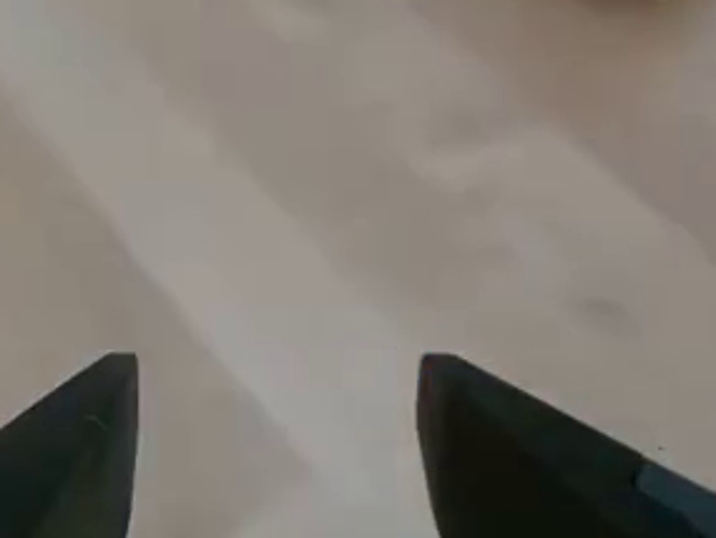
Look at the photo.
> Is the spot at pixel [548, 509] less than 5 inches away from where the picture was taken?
yes
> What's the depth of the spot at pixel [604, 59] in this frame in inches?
12.2
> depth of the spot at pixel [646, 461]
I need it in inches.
3.2
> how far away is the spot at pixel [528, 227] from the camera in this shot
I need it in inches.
10.9
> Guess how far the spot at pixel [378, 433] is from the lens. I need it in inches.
9.5
